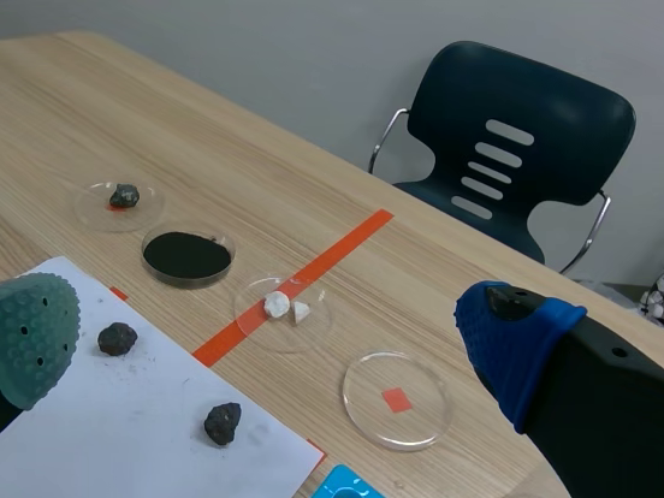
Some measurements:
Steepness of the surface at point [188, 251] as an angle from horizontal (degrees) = 1°
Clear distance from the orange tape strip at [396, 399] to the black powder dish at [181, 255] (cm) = 18.4 centimeters
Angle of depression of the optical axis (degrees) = 38°
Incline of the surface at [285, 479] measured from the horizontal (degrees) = 0°
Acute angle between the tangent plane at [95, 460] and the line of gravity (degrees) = 90°
